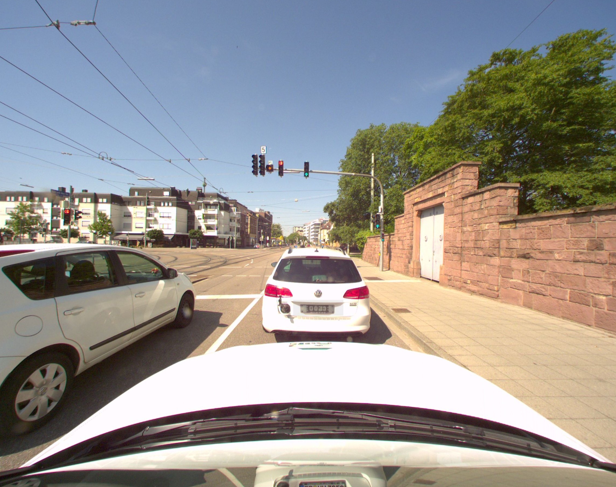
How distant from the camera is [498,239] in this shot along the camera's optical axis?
6440mm

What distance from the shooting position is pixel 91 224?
52383mm

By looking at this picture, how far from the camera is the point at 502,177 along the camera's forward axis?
12125mm

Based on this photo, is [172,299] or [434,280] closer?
[172,299]

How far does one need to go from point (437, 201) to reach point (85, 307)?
10073 millimetres

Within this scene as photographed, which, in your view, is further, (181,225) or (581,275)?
(181,225)

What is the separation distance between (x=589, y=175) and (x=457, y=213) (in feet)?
25.4

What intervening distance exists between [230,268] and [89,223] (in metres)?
65.1

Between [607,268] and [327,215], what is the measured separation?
26.3m

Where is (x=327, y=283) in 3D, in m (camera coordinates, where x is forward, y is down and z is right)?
(3.75, 0.56, 0.28)

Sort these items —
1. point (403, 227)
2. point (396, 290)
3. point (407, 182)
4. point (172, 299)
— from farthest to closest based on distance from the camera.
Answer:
point (407, 182) → point (403, 227) → point (396, 290) → point (172, 299)

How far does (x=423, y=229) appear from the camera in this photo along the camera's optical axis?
11222 millimetres

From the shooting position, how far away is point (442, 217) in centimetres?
956

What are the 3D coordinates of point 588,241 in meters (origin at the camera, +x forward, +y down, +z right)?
(4.37, -0.03, 4.65)

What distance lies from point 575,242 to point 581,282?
679 millimetres

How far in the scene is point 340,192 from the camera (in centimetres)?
2921

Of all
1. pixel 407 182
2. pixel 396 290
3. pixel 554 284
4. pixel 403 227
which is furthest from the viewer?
pixel 407 182

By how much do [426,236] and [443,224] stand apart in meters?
1.94

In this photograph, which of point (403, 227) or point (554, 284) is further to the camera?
point (403, 227)

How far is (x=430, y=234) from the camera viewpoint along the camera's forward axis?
10.6 metres

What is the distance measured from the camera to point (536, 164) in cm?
1227

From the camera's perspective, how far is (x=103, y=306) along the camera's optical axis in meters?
2.88

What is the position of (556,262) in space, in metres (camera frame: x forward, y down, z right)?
(4.97, 0.35, 4.68)
